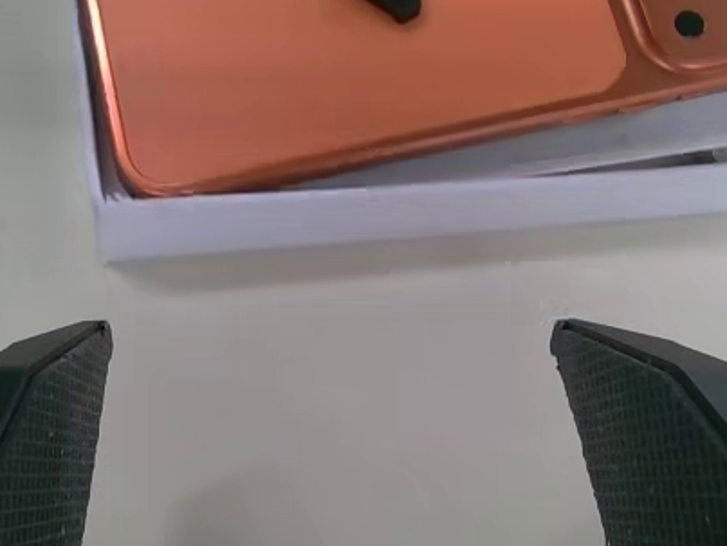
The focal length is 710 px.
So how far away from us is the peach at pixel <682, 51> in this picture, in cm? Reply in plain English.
I can't answer that: there isn't a peach in the photo.

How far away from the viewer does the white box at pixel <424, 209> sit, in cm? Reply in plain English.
From where the picture was taken, the white box at pixel <424, 209> is about 16.4 centimeters away.

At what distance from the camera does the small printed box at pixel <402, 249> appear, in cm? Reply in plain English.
The camera can't see the small printed box from here.

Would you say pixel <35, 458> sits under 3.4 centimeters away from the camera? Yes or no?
No

